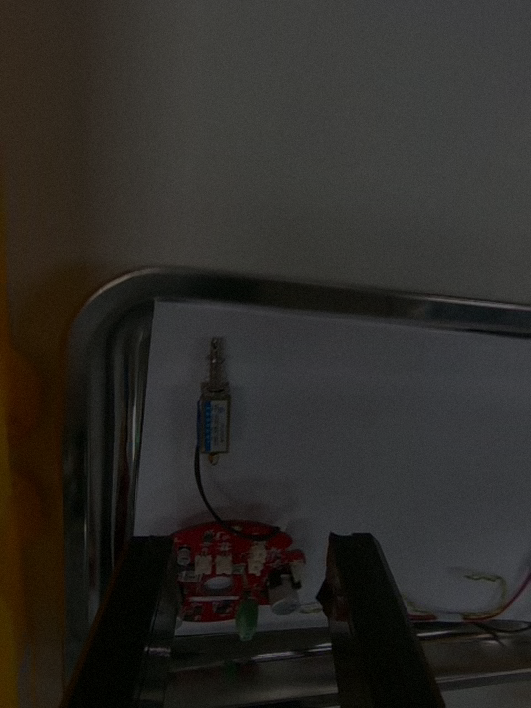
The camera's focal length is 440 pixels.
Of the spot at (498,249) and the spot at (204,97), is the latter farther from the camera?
no
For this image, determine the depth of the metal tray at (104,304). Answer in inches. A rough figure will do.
It's 6 inches away.
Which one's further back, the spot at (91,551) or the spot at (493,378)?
The spot at (493,378).
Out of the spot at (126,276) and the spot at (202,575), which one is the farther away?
The spot at (202,575) is further.
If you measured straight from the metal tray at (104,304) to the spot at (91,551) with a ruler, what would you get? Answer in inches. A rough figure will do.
Roughly 5 inches in a straight line.
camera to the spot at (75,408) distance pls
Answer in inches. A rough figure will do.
It's about 7 inches away.
